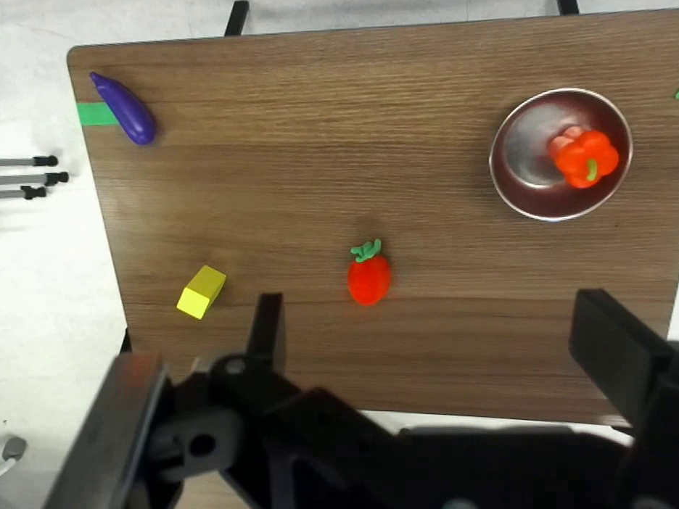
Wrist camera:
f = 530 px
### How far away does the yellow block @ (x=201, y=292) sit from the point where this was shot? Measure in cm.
The camera is 60.2 cm from the yellow block @ (x=201, y=292).

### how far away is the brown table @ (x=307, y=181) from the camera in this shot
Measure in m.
Looks like 0.571 m.

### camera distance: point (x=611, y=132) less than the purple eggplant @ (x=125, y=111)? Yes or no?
Yes

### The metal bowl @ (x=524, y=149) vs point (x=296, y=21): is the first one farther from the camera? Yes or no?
No

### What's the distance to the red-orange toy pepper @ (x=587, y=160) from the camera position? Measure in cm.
Somewhere near 45.3 cm.

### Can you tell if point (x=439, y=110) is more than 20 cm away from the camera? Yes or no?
Yes

